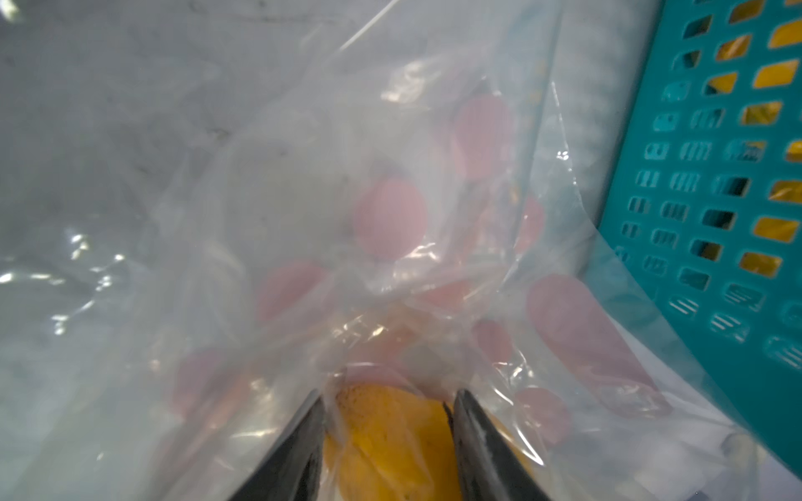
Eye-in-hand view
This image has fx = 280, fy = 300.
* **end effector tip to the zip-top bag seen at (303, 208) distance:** 68 mm.
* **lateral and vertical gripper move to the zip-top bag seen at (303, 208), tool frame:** 29 mm to the left, then 58 mm up.
